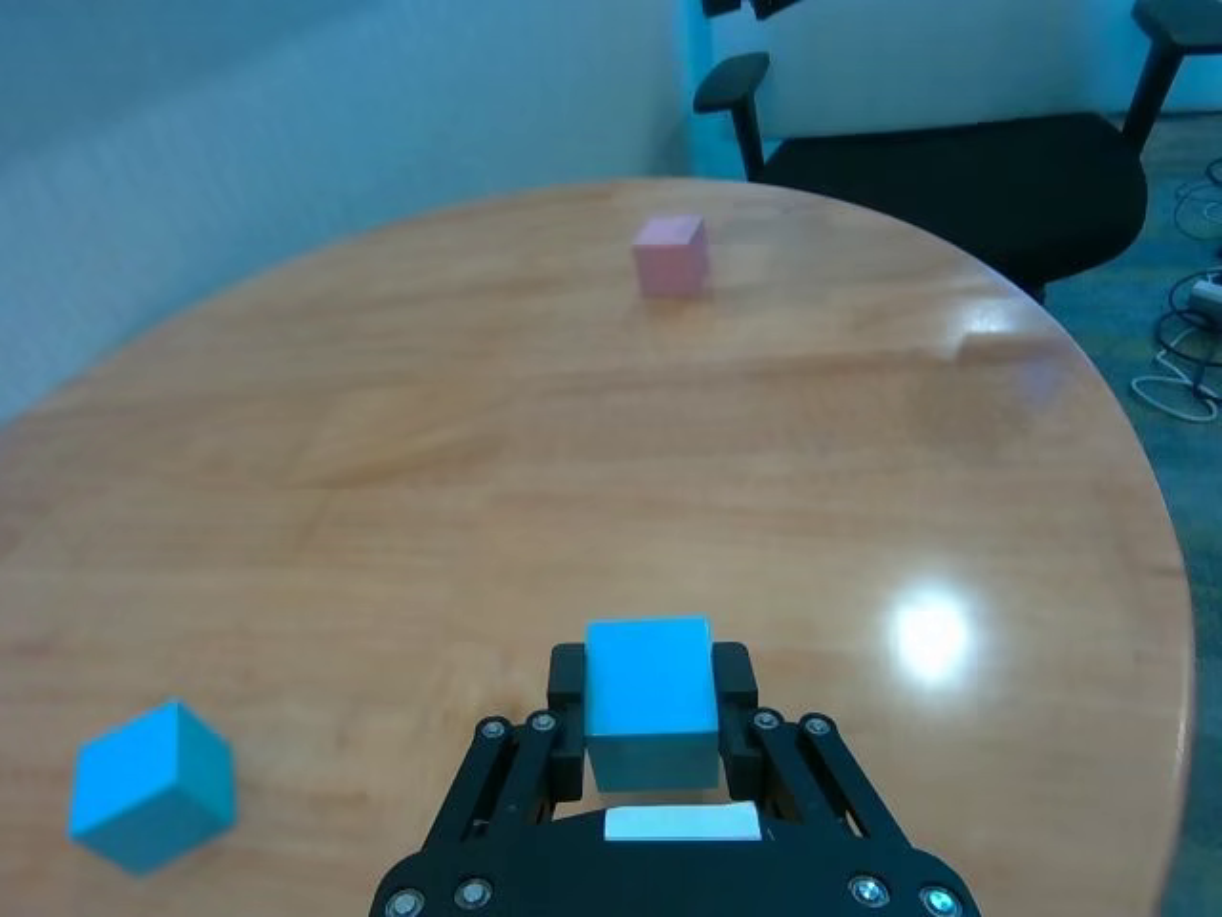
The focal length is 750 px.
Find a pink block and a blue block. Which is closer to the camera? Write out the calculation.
Pink block: at (673, 243), depth ≈ 37.3 cm
Blue block: at (155, 793), depth ≈ 20.3 cm
Depths: 20.3 < 37.3
Closer: blue block
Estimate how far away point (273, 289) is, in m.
0.521
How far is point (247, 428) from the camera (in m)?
0.392
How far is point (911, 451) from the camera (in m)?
0.277
